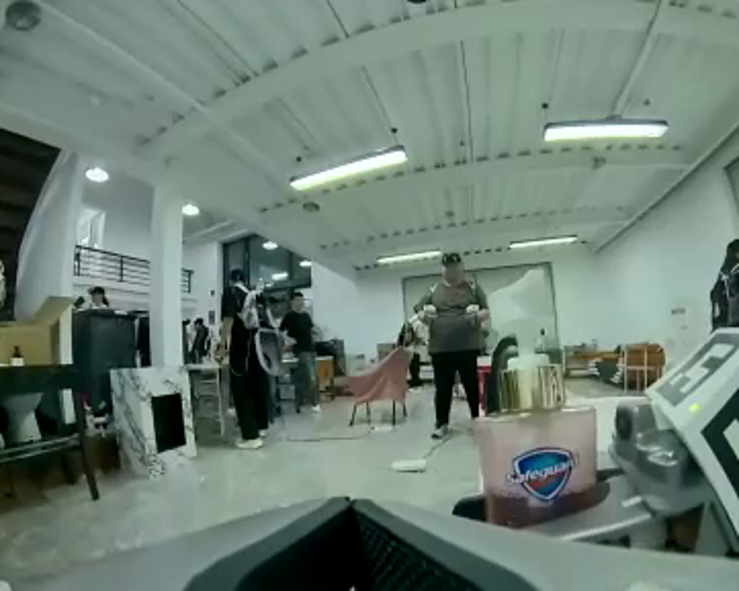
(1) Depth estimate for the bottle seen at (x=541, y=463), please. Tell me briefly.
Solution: I'd estimate 0.4 ft.
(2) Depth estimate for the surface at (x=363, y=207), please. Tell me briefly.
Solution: I'd estimate 13.7 ft.
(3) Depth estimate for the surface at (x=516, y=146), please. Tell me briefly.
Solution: I'd estimate 9.8 ft.
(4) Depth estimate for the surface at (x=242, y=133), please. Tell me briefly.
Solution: I'd estimate 8.4 ft.
